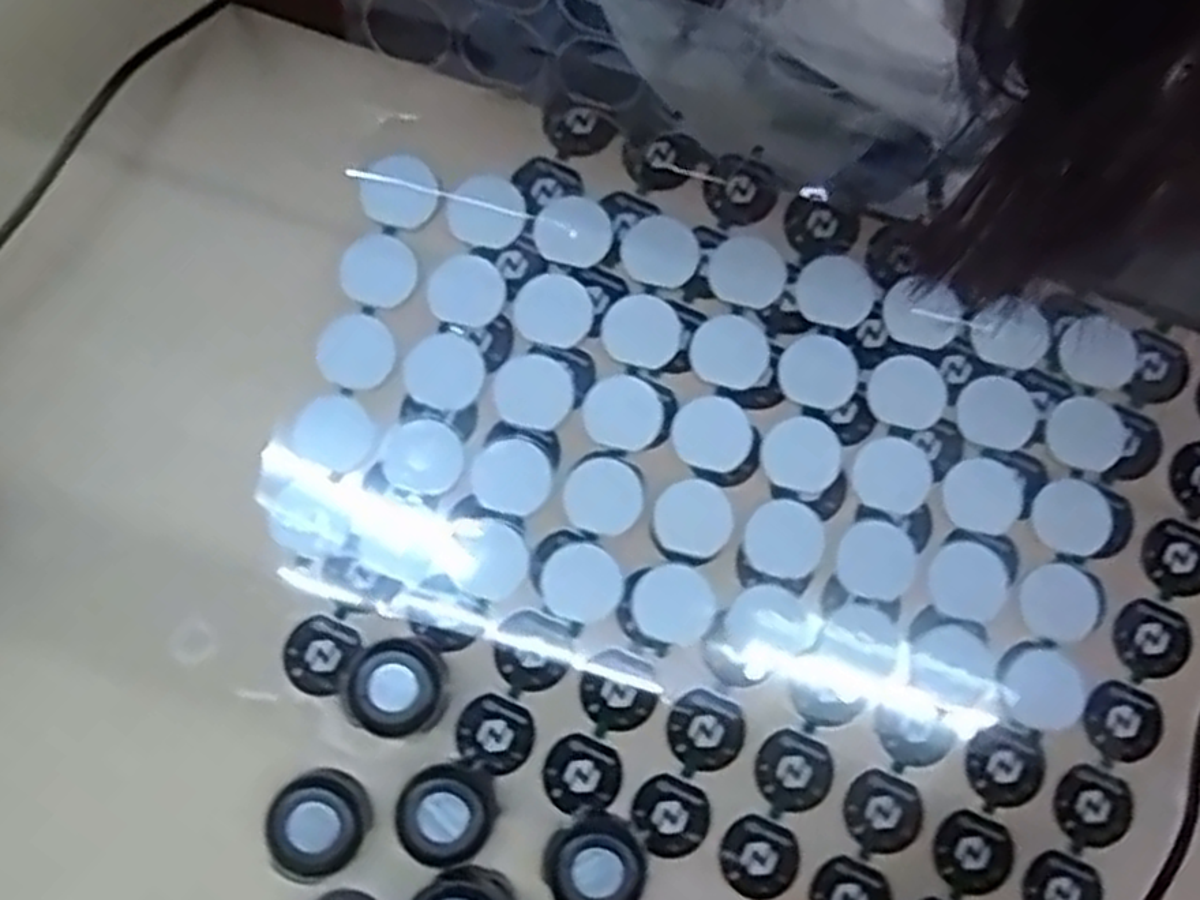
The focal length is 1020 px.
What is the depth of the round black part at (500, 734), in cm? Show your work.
Edges: (494, 694), (494, 775)
True span ~ 2.5 cm
Apparent span = 775 - 694 = 81 px
Depth = focal length * true span / apparent span = 1020 * 2.5 / 81 = 31.5 cm
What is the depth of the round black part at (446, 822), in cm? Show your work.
Edges: (446, 763), (446, 866)
True span ~ 3.0 cm
Apparent span = 866 - 763 = 103 px
Depth = focal length * true span / apparent span = 1020 * 3.0 / 103 = 29.7 cm
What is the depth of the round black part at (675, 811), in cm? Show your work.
Edges: (668, 774), (668, 858)
True span ~ 2.5 cm
Apparent span = 858 - 774 = 84 px
Depth = focal length * true span / apparent span = 1020 * 2.5 / 84 = 30.4 cm
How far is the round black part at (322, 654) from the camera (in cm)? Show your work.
Edges: (322, 614), (322, 696)
True span ~ 2.5 cm
Apparent span = 696 - 614 = 82 px
Depth = focal length * true span / apparent span = 1020 * 2.5 / 82 = 31.1 cm
